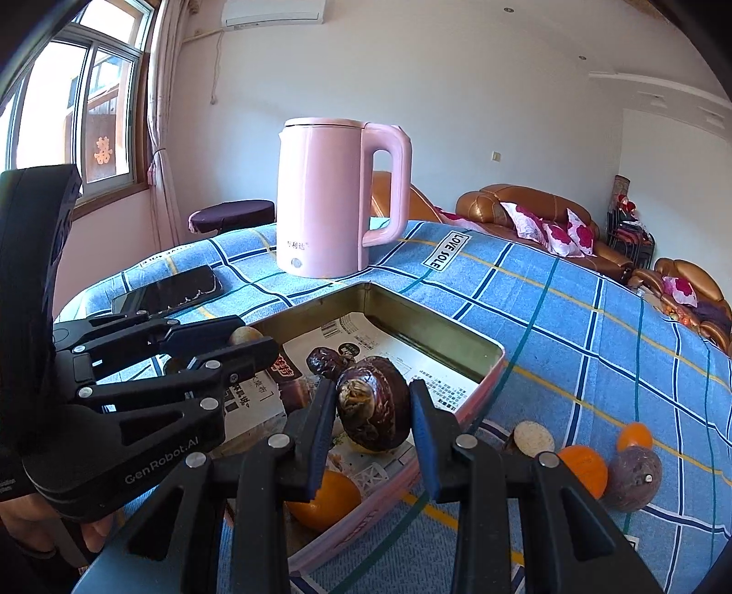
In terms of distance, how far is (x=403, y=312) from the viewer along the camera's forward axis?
0.827ft

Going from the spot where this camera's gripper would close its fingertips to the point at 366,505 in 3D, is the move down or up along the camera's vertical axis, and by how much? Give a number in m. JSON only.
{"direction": "down", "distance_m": 0.041}

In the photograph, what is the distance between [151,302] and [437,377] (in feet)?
1.107

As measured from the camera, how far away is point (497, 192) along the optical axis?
218.5cm

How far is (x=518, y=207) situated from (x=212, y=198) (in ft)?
8.130

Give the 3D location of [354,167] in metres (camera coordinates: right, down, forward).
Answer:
(-0.018, -0.184, 0.315)

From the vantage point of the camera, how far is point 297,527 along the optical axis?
0.365 ft

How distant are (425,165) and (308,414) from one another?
2.479 meters

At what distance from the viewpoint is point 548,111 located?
1971mm

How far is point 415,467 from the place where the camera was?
4.63 inches

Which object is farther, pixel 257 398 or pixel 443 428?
pixel 257 398

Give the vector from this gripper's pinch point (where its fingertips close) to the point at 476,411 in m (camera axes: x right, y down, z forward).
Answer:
(0.074, 0.031, 0.048)

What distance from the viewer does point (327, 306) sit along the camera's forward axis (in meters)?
0.246

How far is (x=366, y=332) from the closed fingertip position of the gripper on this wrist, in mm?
140

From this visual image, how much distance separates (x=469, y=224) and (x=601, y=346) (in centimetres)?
128.4

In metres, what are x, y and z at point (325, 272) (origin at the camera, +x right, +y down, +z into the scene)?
(-0.058, -0.057, 0.369)

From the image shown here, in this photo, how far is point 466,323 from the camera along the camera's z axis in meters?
0.291

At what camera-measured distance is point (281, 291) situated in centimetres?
31.7

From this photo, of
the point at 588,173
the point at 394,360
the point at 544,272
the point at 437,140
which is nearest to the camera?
the point at 394,360

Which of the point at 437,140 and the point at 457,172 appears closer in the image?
the point at 437,140

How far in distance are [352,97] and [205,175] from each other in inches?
51.08

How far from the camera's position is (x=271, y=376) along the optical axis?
0.682 feet

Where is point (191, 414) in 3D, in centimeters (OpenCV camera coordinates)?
(-6.2, 3.5, 7.9)

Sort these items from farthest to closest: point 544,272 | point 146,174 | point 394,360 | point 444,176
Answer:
point 444,176
point 146,174
point 544,272
point 394,360

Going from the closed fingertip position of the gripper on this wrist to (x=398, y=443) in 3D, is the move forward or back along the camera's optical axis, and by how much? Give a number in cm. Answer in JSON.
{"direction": "back", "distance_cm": 2.0}

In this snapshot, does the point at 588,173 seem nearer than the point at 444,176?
No

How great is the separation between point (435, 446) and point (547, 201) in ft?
10.111
